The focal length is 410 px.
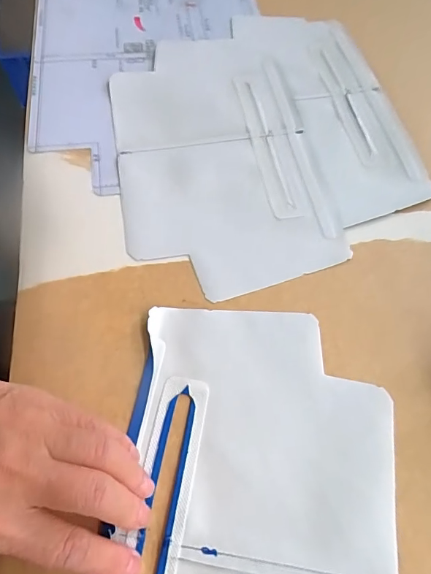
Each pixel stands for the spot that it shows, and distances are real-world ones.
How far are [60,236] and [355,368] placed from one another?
0.872 ft

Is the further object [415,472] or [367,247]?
[367,247]

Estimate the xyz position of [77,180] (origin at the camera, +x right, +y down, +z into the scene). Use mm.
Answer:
(-119, -92, 354)

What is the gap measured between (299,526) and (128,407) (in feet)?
0.405

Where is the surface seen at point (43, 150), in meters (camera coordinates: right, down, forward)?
(-0.152, -0.121, 0.363)

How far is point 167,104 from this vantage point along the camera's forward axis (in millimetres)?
391

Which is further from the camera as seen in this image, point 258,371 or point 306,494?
point 258,371

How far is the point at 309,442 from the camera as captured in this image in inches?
10.11

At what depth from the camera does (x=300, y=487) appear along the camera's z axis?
246 mm

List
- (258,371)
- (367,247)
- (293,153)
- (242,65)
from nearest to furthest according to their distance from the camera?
(258,371) < (367,247) < (293,153) < (242,65)

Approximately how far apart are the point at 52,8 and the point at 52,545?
0.526m

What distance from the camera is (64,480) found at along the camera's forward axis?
19.3 cm

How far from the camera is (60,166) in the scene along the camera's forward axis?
359 mm

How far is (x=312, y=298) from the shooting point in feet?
1.010

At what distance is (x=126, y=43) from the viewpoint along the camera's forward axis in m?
0.435

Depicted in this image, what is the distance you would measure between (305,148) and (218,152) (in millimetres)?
79

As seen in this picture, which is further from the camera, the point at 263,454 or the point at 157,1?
the point at 157,1

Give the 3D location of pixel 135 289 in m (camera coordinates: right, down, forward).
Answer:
(-0.059, 0.002, 0.302)

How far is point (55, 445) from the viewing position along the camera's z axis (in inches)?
8.12

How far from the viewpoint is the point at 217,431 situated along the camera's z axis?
26.0 centimetres

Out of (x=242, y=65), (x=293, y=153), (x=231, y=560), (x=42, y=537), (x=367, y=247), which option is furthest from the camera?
(x=242, y=65)

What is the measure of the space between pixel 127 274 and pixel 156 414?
10.6 centimetres

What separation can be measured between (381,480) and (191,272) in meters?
0.186
